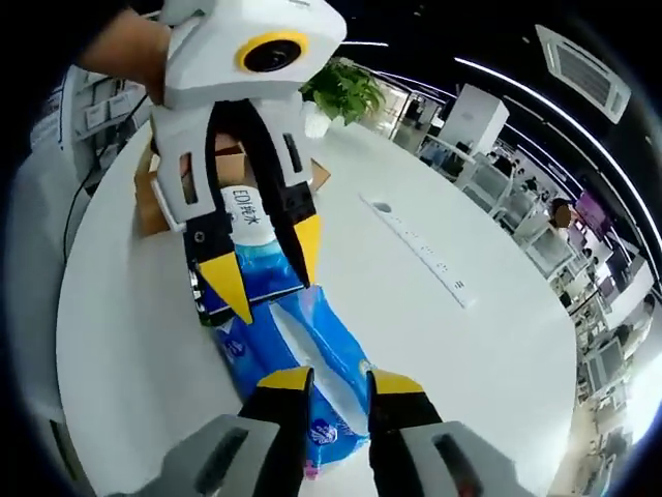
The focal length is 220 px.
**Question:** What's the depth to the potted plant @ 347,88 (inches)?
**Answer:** I'd estimate 18.6in.

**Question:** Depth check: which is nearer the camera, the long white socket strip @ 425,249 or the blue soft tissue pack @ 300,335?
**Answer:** The blue soft tissue pack is closest.

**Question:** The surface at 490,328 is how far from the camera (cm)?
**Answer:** The depth is 28.9cm.

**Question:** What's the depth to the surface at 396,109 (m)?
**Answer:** Estimated at 5.083m.

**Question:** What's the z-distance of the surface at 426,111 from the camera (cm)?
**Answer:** That's 463.6cm.

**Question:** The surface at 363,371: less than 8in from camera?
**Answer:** Yes

